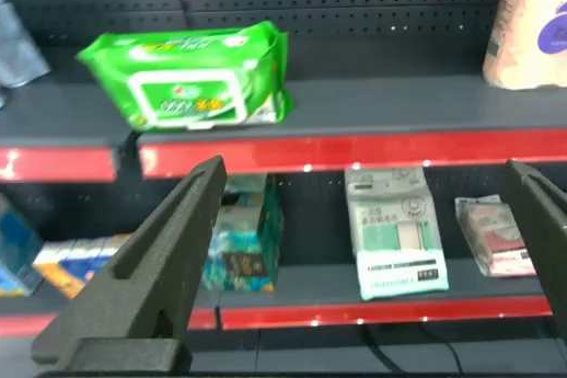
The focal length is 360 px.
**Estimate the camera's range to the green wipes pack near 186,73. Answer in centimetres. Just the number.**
40.0

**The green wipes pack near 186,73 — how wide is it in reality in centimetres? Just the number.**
11.6

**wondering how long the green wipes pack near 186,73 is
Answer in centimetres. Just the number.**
21.1

